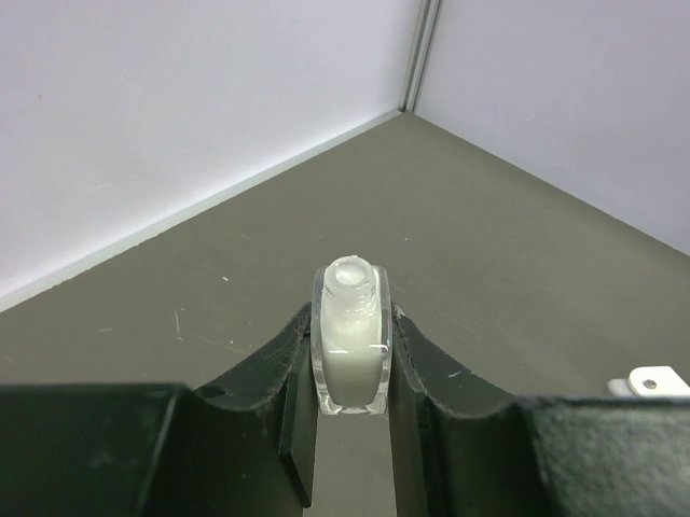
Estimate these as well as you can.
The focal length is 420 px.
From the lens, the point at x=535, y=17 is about 66.4 centimetres away.
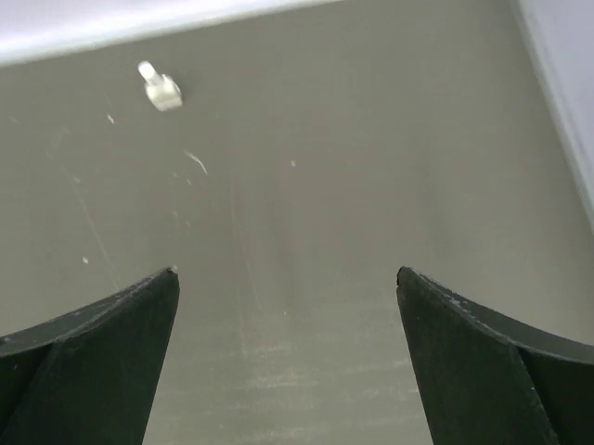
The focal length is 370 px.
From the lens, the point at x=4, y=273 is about 44.0 centimetres away.
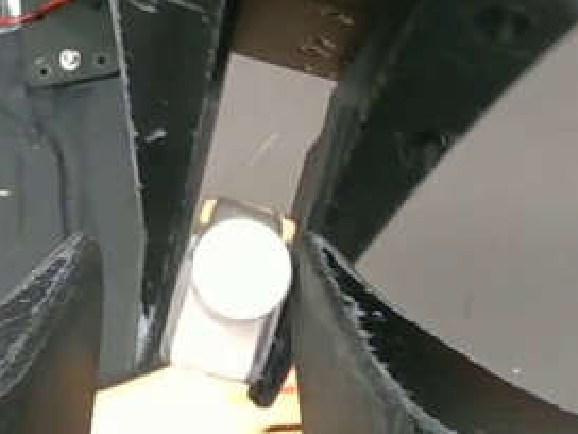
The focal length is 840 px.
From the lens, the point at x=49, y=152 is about 52.7 centimetres away.
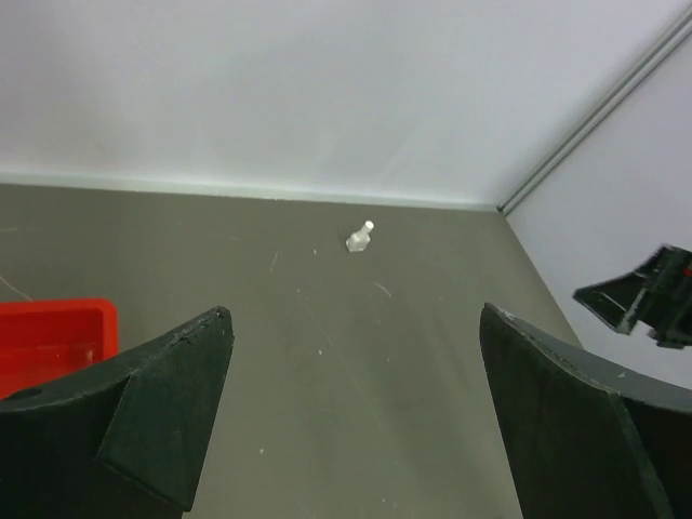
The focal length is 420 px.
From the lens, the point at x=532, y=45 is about 70.0 centimetres away.
